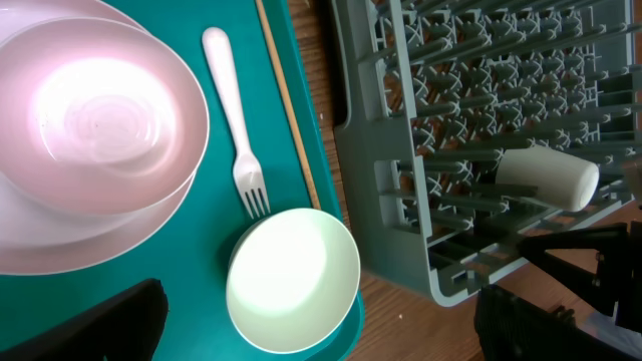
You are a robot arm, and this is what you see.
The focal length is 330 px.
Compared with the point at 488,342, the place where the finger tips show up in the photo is higher.
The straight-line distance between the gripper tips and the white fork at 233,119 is 8.2 inches.
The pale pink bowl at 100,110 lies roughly 9.0 inches from the fingertips.
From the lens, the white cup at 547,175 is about 14.1 inches away.
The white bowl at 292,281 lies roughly 8.9 inches from the fingertips.
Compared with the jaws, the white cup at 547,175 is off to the right.
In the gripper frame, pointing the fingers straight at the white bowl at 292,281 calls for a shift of 1.1 inches left and 5.9 inches down.
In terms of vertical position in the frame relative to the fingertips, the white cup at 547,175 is further up.
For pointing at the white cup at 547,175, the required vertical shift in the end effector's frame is down.
